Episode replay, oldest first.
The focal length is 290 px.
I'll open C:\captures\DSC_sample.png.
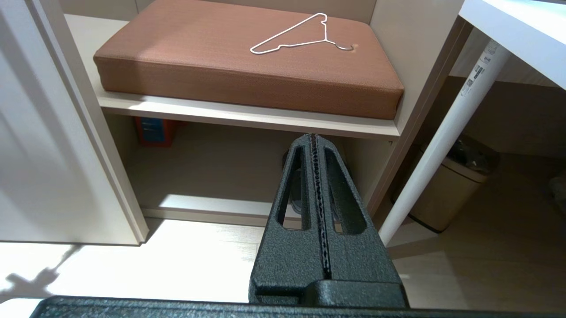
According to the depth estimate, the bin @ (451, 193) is 84.9cm from the camera.
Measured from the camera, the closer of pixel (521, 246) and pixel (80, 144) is pixel (80, 144).
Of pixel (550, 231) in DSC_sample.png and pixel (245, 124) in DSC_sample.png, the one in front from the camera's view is pixel (245, 124) in DSC_sample.png.
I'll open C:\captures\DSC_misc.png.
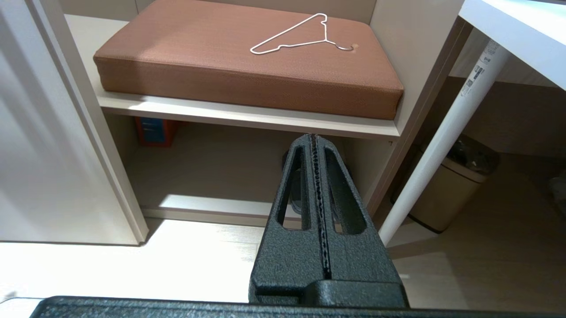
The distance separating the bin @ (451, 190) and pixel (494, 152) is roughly 16.2cm.
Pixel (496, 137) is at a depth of 129.3cm.
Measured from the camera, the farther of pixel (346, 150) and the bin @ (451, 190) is pixel (346, 150).
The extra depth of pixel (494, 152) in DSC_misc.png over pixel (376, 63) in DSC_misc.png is 12.6cm.
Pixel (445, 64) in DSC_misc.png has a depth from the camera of 52.0cm.
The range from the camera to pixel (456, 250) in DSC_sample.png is 91.8cm.
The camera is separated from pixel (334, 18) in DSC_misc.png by 89.6cm.
